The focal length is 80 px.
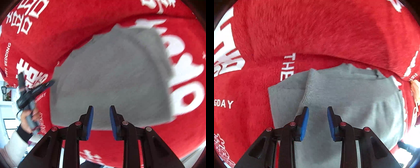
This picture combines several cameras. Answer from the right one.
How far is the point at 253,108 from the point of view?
146mm

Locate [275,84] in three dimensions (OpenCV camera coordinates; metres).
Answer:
(-0.101, -0.008, 0.171)

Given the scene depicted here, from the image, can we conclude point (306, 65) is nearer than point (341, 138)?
No

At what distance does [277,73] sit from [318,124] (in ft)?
0.50

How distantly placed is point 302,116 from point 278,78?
0.12 m

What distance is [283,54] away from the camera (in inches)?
7.51

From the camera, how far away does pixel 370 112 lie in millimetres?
159

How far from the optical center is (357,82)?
18.8 centimetres

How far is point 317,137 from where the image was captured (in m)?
0.12

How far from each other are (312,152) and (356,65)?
0.26m

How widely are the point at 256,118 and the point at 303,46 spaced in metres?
0.20

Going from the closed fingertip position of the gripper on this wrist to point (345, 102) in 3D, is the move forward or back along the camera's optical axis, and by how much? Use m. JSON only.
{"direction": "forward", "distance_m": 0.031}

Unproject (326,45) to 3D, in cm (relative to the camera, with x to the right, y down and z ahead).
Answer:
(1.9, -9.3, 15.8)

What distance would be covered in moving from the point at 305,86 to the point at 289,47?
4.00 inches

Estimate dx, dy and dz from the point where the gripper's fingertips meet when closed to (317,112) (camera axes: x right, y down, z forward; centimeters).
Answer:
(-0.1, 0.9, 1.3)

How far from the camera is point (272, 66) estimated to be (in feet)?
0.62

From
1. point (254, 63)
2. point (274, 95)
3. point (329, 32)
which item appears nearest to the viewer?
point (329, 32)

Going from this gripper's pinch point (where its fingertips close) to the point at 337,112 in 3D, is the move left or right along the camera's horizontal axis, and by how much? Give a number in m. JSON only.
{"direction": "right", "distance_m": 0.041}

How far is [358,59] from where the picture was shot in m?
0.20

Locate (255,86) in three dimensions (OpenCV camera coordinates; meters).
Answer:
(-0.165, -0.004, 0.165)

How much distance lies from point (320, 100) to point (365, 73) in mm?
168

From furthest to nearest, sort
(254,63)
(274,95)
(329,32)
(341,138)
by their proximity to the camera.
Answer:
(254,63), (274,95), (329,32), (341,138)

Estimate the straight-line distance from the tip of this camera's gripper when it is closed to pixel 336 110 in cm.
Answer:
4.5

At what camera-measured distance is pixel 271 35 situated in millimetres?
120

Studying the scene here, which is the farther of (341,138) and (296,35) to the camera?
(296,35)

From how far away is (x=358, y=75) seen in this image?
0.651 ft

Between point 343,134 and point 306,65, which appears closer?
point 343,134
